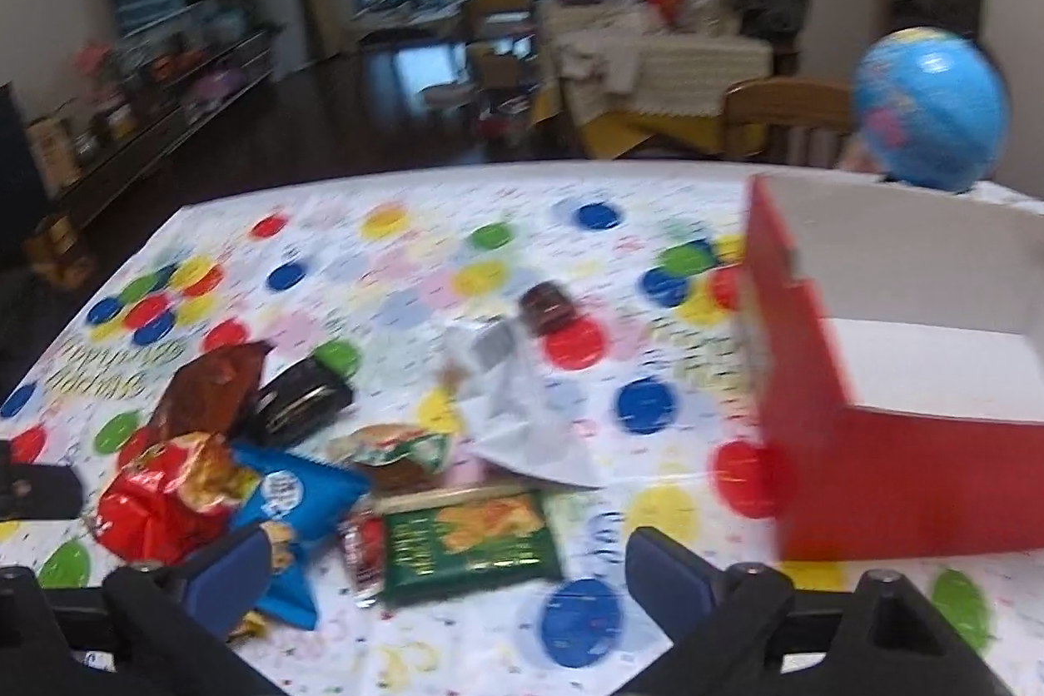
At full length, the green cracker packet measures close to eighty-two millimetres.
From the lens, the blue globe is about three hundred fourteen millimetres away.
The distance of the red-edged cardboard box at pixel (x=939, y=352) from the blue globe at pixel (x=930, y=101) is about one hundred eighty-six millimetres.
